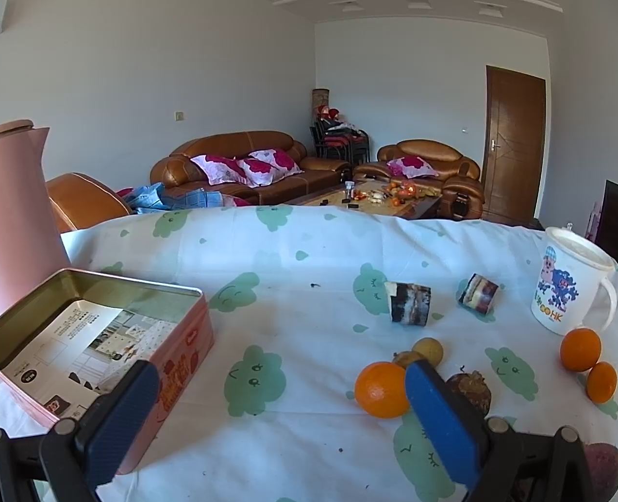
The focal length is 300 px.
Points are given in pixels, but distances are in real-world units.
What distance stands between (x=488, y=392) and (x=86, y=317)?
372mm

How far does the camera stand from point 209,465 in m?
0.13

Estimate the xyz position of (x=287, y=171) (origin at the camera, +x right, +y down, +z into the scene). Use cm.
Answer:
(-20.6, -80.6, 294.0)

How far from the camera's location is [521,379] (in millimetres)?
189

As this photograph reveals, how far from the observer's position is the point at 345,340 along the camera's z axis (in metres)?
0.24

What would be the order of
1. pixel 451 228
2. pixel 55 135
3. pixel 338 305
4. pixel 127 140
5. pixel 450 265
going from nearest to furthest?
pixel 338 305 < pixel 450 265 < pixel 451 228 < pixel 55 135 < pixel 127 140

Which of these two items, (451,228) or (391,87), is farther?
(391,87)

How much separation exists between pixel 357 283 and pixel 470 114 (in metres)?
4.17

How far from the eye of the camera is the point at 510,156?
10.685 feet

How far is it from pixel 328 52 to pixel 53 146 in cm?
402.6

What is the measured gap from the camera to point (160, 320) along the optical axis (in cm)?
25.4

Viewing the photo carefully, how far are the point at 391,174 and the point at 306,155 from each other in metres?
1.16

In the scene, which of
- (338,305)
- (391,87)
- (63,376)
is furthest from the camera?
(391,87)

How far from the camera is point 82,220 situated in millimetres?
922

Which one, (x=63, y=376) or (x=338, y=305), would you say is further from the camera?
(x=338, y=305)

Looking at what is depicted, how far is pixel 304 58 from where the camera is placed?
12.643 feet

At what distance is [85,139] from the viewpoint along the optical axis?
1754 millimetres

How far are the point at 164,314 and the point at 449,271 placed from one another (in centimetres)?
31.0

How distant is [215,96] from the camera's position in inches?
109.56

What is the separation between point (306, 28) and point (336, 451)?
16.688ft

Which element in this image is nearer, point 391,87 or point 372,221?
point 372,221

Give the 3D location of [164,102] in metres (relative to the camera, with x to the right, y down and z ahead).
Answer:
(-1.303, -1.428, 2.299)

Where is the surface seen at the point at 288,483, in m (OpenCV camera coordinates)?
(-0.008, 0.125, 0.125)
